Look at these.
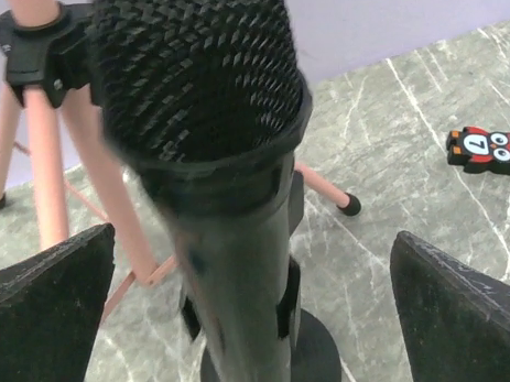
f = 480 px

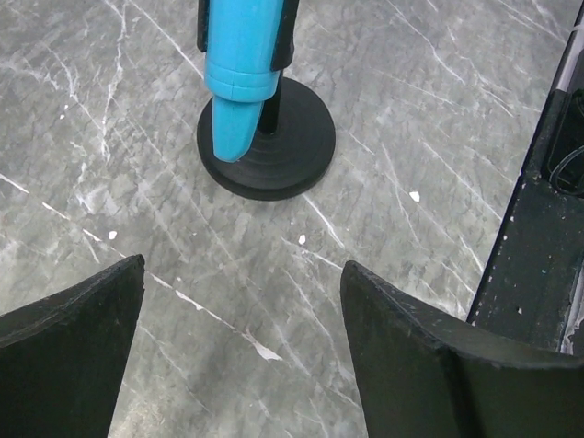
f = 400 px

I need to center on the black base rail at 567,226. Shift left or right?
Pretty sure it's right.

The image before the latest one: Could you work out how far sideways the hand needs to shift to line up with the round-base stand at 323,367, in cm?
Best guess: 4.6 centimetres right.

